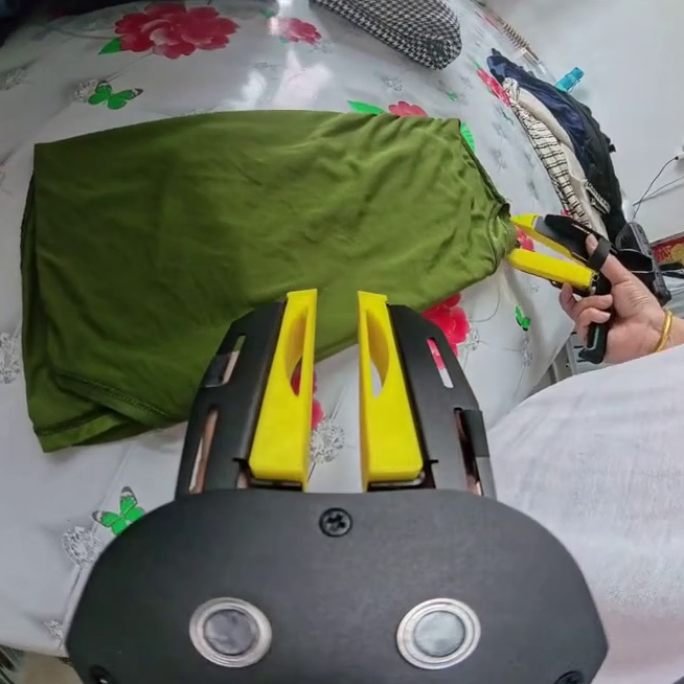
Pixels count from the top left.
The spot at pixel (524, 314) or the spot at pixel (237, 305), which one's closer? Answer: spot at pixel (237, 305)
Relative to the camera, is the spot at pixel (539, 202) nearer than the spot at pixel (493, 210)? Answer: nope
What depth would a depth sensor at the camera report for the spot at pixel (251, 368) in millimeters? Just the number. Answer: 86
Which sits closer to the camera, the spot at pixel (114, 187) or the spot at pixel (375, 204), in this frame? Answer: spot at pixel (114, 187)
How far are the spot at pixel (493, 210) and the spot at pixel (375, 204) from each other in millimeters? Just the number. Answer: 199
